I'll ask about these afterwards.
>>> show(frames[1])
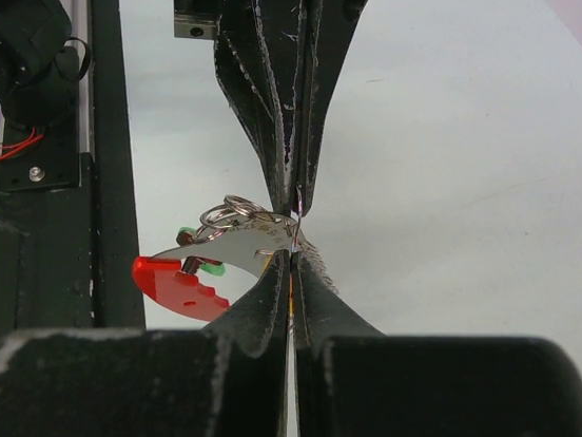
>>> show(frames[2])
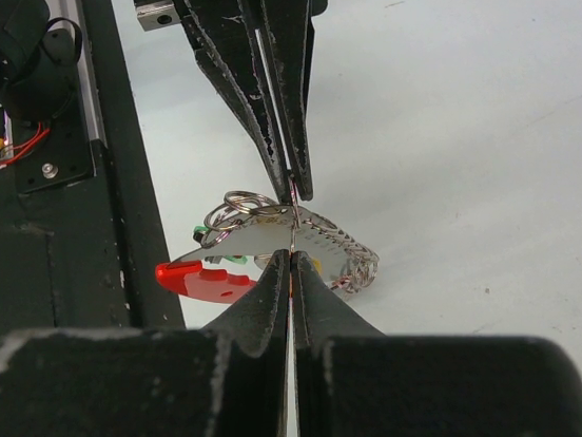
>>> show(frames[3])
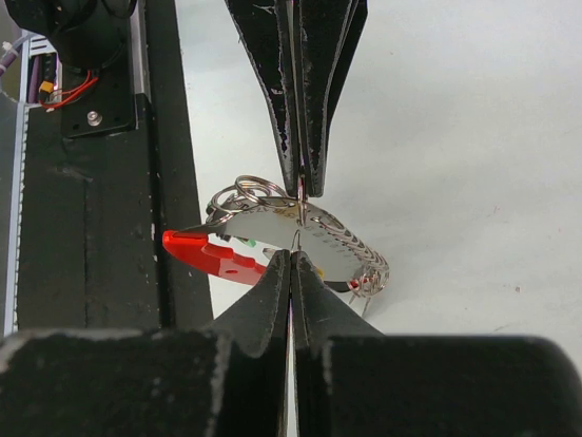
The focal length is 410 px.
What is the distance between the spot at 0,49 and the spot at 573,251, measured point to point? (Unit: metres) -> 0.605
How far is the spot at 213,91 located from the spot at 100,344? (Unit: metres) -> 0.412
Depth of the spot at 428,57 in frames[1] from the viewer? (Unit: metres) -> 0.579
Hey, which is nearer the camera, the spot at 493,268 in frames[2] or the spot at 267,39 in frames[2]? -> spot at 267,39 in frames[2]
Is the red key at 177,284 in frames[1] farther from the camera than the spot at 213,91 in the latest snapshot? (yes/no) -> No
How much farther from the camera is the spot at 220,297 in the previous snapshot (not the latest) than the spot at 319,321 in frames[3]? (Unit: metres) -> 0.143
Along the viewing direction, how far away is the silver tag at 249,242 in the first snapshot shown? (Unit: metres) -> 0.182
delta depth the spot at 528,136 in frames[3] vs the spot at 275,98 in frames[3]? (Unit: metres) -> 0.224
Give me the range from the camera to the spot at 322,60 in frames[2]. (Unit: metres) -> 0.444
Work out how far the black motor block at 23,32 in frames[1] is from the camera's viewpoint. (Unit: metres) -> 0.336
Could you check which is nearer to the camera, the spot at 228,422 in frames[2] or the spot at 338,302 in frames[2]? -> spot at 228,422 in frames[2]
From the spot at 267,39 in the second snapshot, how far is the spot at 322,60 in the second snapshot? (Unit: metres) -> 0.333
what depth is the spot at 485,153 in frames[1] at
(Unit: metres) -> 0.507
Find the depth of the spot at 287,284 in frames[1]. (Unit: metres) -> 0.109
